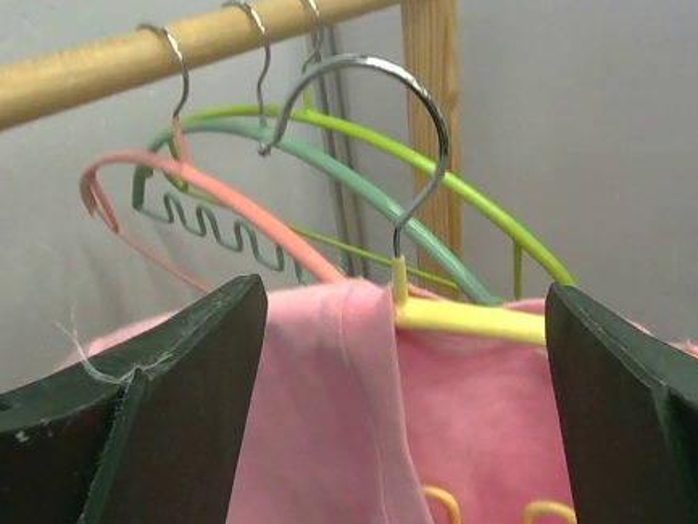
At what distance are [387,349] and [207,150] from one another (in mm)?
565

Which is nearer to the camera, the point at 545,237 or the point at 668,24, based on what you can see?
the point at 668,24

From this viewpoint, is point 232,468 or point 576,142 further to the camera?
point 576,142

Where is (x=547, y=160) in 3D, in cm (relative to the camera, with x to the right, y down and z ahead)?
(22.1, -11.3, 68.1)

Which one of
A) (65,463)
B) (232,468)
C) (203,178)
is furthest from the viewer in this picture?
(203,178)

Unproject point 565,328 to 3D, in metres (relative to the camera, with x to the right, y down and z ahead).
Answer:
(0.045, 0.014, 0.128)

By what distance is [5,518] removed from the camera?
0.204 feet

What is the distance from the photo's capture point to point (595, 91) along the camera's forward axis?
611 mm

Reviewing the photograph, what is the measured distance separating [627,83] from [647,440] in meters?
0.591

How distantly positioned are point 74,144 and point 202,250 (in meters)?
0.192

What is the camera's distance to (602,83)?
23.76 inches

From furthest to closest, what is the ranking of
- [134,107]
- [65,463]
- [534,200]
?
1. [534,200]
2. [134,107]
3. [65,463]

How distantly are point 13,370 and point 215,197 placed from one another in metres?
0.351

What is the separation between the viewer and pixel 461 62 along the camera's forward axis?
27.02 inches

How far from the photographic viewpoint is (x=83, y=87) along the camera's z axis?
317 mm

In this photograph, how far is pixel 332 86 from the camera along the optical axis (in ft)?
2.617

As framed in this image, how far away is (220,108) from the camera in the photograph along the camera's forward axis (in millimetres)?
466

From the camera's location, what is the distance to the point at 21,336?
594 millimetres

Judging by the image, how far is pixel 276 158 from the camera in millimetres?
785

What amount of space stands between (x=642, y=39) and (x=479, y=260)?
344 mm

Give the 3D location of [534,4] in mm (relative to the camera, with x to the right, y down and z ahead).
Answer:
(186, -260, 605)

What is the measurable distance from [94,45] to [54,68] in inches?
0.98

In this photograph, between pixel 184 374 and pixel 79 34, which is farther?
pixel 79 34
